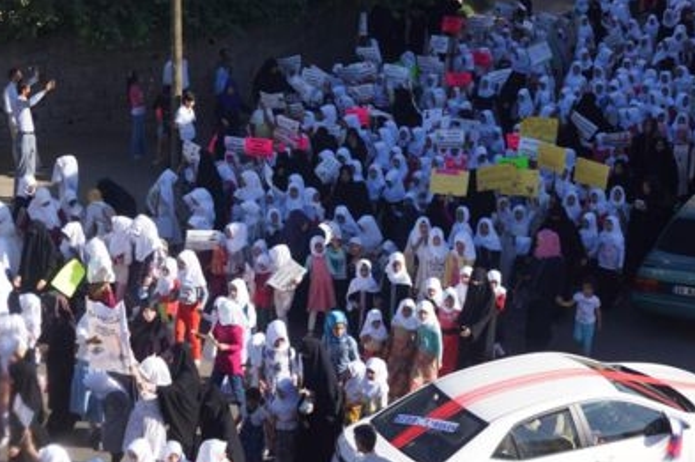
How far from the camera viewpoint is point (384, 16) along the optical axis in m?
26.3

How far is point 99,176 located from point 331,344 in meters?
8.68

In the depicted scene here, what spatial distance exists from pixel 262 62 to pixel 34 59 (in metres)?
4.18

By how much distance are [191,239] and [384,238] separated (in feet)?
7.86

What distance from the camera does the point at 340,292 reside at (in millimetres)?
15228

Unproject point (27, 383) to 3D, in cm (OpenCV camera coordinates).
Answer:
(-238, 113, 1218)

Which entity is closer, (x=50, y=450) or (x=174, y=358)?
(x=50, y=450)

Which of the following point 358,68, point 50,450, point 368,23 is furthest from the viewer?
point 368,23

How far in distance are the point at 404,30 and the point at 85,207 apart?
34.5ft

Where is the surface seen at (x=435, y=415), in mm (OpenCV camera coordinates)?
(614, 1278, 11409)

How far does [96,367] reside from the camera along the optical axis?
1239 centimetres

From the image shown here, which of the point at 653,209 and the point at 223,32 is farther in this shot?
the point at 223,32

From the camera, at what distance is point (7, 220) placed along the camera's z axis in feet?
50.3

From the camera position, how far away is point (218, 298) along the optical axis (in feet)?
46.0

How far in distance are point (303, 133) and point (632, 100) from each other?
450 centimetres

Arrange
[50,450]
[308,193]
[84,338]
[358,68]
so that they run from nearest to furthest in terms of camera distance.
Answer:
1. [50,450]
2. [84,338]
3. [308,193]
4. [358,68]

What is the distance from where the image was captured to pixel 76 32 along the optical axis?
2203cm

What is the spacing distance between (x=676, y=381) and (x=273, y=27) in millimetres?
13839

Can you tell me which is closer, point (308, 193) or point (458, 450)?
point (458, 450)

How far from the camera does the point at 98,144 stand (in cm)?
2235

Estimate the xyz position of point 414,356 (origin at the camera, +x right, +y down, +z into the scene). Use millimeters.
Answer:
(539, 1006, 13153)

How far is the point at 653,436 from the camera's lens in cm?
1163

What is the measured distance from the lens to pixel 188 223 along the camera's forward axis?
54.1ft
